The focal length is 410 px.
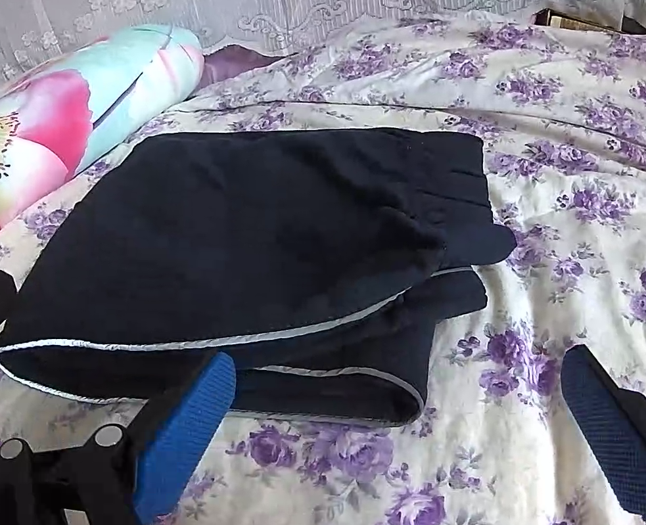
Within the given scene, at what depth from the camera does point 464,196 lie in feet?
0.636

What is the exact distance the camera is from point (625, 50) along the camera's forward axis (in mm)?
309

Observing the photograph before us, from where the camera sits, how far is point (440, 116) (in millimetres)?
342

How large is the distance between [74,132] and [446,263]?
376mm

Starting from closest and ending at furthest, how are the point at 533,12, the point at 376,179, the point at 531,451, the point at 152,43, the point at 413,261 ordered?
1. the point at 531,451
2. the point at 413,261
3. the point at 376,179
4. the point at 533,12
5. the point at 152,43

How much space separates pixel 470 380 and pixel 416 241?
0.064 metres

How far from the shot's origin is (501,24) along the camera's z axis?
0.341 metres

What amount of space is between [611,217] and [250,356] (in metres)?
0.254

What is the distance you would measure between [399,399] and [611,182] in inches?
9.84

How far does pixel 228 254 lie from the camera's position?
198 millimetres

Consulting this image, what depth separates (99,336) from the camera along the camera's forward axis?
0.543ft

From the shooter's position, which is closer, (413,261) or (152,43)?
(413,261)

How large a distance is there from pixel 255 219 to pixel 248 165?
0.151 ft

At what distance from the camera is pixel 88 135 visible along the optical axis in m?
0.360

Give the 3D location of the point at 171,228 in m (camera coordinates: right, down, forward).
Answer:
(-0.086, -0.017, 0.217)

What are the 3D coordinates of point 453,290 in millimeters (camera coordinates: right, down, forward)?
(57, 13, 172)

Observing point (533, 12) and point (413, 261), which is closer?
point (413, 261)

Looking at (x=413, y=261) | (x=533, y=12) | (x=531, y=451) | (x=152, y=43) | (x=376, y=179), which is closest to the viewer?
(x=531, y=451)

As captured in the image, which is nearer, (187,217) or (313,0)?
(187,217)

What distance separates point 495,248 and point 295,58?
1.346 feet

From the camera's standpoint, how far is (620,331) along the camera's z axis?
16.1 cm

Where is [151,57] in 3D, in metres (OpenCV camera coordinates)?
(-0.230, -0.250, 0.435)

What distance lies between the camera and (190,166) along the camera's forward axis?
25.0cm
